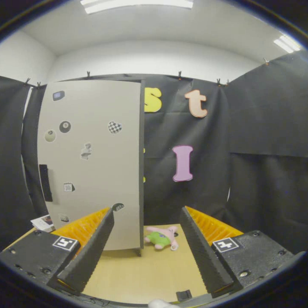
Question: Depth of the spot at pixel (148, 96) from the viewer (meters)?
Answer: 1.037m.

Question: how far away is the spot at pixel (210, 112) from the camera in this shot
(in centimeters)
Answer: 105.8cm.

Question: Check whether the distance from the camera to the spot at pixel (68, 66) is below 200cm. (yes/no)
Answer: Yes.

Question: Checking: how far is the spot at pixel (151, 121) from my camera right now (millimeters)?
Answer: 1040mm.

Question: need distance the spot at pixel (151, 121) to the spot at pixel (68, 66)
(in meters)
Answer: 1.204m.

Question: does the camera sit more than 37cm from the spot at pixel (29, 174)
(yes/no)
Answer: Yes.

